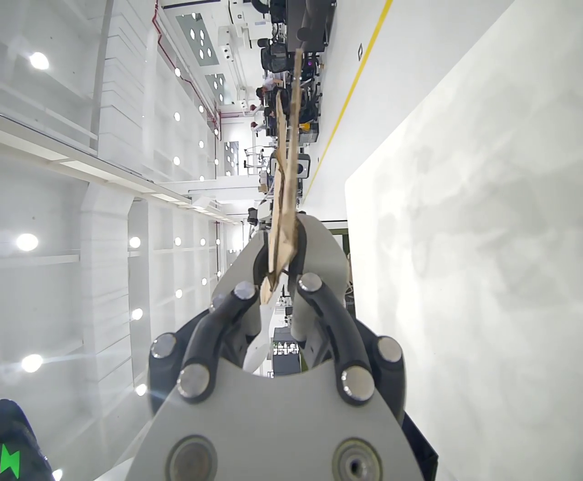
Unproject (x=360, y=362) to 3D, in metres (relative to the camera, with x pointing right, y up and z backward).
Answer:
(0.022, -0.040, -0.060)

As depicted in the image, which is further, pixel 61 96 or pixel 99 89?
pixel 99 89

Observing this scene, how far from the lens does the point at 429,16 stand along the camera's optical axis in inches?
41.02

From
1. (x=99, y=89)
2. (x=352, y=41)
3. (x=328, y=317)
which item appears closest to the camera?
(x=328, y=317)

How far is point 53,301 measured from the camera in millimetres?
3040

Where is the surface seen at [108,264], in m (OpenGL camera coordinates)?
(-3.268, -0.725, -3.876)

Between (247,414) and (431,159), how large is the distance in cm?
39.2

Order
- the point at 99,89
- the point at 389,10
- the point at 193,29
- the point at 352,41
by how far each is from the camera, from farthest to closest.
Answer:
the point at 193,29 → the point at 99,89 → the point at 352,41 → the point at 389,10

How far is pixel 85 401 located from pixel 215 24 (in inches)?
341.22

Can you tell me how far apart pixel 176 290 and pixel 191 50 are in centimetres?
685.0

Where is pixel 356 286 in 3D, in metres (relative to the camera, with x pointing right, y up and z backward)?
(0.242, -0.202, -0.707)

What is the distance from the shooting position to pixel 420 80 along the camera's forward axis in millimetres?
1181

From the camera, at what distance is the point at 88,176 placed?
3.537 meters

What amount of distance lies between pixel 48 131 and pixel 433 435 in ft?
16.306

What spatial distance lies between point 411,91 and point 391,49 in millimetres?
452

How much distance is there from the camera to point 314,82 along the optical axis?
3682mm

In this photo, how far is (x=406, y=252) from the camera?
1.351 ft

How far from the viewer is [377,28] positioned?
5.215ft

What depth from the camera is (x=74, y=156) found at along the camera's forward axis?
306.8 centimetres

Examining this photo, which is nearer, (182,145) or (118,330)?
(118,330)

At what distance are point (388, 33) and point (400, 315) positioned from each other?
1.936 meters

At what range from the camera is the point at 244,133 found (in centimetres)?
664.5

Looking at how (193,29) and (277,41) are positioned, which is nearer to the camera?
(277,41)
